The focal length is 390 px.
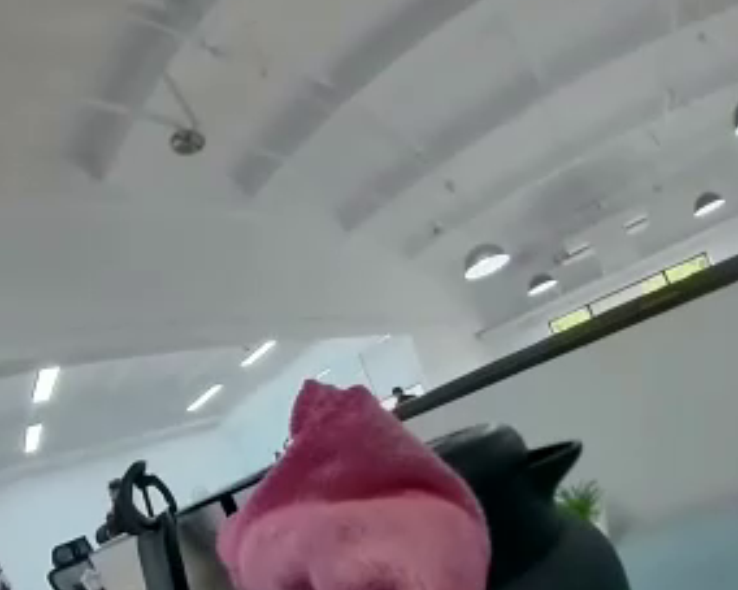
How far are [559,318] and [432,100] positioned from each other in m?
4.131

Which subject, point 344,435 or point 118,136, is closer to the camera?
point 344,435

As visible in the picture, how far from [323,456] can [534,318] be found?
6.882 metres

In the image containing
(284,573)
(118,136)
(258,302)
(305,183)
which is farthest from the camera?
(305,183)

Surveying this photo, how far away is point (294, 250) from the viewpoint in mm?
4174

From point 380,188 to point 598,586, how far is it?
4.822 meters

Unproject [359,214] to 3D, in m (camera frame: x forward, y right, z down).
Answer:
(4.837, -0.115, -0.959)

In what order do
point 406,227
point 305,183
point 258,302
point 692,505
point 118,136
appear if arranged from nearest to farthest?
point 692,505
point 118,136
point 258,302
point 305,183
point 406,227

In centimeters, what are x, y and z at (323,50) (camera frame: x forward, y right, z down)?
(300.8, -38.1, -188.8)

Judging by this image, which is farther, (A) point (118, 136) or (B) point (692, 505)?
(A) point (118, 136)

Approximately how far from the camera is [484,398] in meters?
0.475

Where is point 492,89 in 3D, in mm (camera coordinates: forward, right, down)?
(3884, 1172, -2143)

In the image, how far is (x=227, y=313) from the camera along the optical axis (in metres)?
3.297

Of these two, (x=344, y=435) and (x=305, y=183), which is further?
(x=305, y=183)

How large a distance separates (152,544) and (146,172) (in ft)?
10.013

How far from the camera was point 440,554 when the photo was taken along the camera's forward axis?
0.072m

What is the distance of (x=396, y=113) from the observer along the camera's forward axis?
3.851m

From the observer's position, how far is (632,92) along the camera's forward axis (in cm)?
394.1

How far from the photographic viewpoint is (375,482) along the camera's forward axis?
0.093m

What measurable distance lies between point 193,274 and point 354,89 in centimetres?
196.5

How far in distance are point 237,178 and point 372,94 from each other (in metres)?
1.417

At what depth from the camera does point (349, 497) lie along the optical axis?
0.091 meters

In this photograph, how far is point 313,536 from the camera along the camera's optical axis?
0.083 metres
